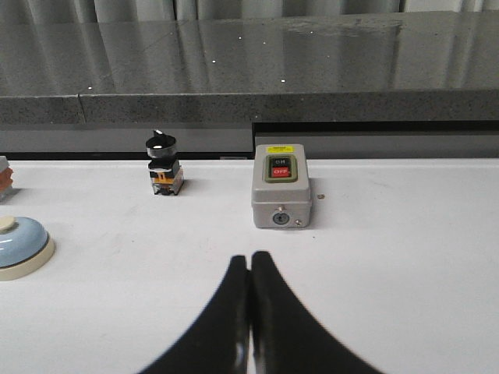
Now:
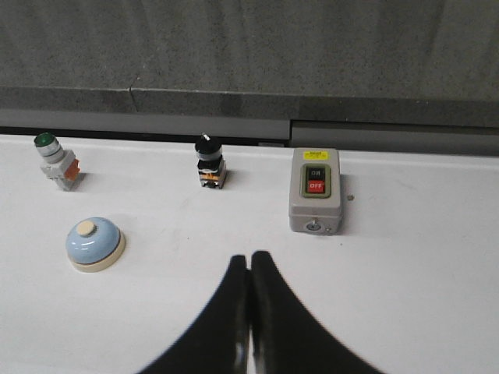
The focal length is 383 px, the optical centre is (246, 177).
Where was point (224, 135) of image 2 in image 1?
[182, 150]
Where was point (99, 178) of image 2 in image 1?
[35, 193]
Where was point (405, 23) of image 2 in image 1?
[359, 51]
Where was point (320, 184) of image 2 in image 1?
[285, 170]
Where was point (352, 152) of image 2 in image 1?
[319, 160]
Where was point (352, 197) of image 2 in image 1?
[322, 196]
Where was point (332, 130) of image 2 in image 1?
[296, 137]
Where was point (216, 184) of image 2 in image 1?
[170, 190]
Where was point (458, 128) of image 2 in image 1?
[425, 128]
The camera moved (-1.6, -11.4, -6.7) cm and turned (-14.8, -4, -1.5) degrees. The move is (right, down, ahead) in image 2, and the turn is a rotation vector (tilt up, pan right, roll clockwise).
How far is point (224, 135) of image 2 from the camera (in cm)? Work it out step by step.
Match in image 1: (182, 150)
Lens distortion: small
Without the rotation = (182, 150) rotated by (14.8, 4, 1.5) degrees = (209, 46)
Disparity in y = 46 - 135 = -89 px
Pixels from centre = 46 - 177 = -131 px
Depth = (focal length * move down - pixels from centre * move ahead) / disparity = (383 * (-11.4) - (-131) * (-6.7)) / (-89) = (-4366.2 - 877.7) / (-89) = -5243.9 / (-89) = 58.9 cm
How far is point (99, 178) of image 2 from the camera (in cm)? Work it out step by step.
Match in image 1: (35, 193)
Lens distortion: small
Without the rotation = (35, 193) rotated by (14.8, 4, 1.5) degrees = (65, 89)
Disparity in y = 89 - 178 = -89 px
Pixels from centre = 89 - 177 = -88 px
Depth = (focal length * move down - pixels from centre * move ahead) / disparity = (383 * (-11.4) - (-88) * (-6.7)) / (-89) = (-4366.2 - 589.6) / (-89) = -4955.8 / (-89) = 55.7 cm
